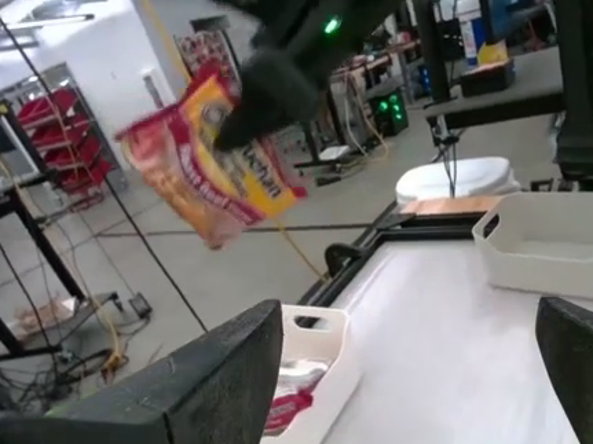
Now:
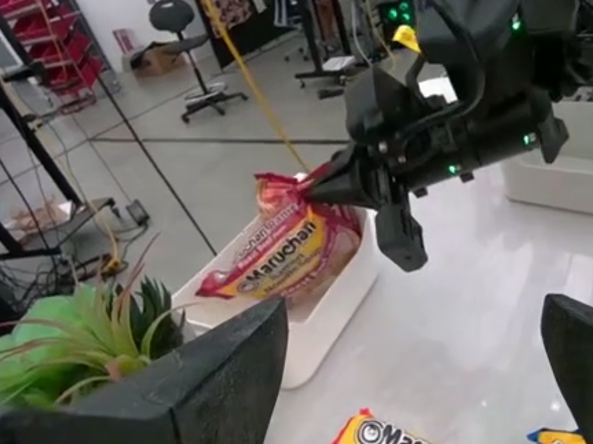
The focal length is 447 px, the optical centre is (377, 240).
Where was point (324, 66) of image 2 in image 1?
[320, 156]
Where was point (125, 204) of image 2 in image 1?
[128, 297]
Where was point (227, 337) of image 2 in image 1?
on the gripper
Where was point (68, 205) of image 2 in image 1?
[71, 301]
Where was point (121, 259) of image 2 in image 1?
[122, 353]
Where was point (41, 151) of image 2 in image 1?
[49, 249]
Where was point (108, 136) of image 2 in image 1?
[112, 232]
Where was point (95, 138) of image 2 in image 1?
[101, 233]
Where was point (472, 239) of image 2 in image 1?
[459, 326]
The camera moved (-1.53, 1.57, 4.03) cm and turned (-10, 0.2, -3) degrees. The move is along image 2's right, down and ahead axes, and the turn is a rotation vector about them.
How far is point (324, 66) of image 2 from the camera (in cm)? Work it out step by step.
In image 1: (320, 156)
Lens distortion: small
Without the rotation = (320, 156) rotated by (10, -0.2, 3) degrees = (322, 68)
Parallax in x = 322 - 324 = -2 px, too small to triangulate
Estimated depth: about 453.8 cm
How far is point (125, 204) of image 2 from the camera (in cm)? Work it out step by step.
In image 1: (128, 297)
Lens distortion: small
Without the rotation = (128, 297) rotated by (10, -0.2, 3) degrees = (126, 206)
Parallax in y = 206 - 204 = 2 px, too small to triangulate
Estimated depth: about 298.2 cm
